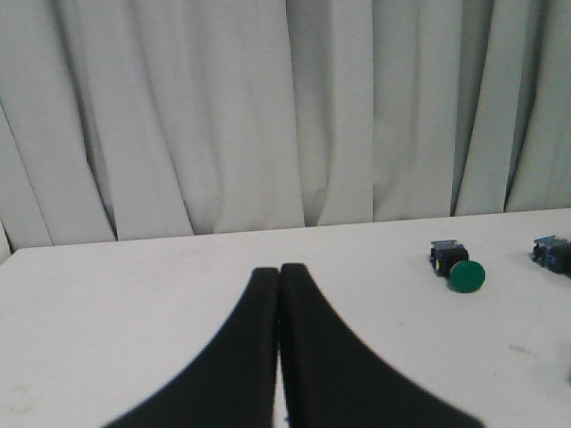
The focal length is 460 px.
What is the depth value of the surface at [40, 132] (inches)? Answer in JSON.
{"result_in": 24.1}

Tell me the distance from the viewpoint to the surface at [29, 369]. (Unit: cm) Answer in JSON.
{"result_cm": 45.7}

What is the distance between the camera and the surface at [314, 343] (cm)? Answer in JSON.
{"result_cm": 8.2}

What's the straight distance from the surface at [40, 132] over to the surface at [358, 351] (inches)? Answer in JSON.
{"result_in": 25.3}

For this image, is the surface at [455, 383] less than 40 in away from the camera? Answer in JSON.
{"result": true}

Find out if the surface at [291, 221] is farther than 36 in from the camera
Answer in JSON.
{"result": false}

